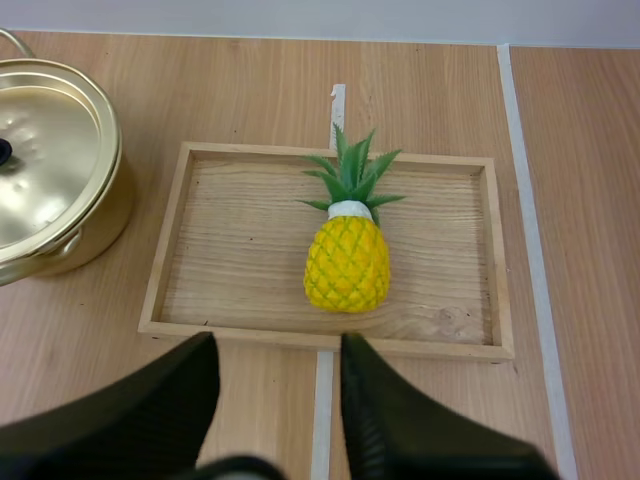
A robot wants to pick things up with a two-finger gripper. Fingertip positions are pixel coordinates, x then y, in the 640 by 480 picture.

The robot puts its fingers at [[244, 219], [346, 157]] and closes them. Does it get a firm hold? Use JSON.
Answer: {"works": false, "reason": "slips"}

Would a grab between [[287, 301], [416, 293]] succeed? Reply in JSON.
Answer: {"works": false, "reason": "off_balance"}

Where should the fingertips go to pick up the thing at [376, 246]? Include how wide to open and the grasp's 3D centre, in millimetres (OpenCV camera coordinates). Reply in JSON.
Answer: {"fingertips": [[283, 234], [407, 226]], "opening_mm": 88, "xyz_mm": [17, -10, 274]}

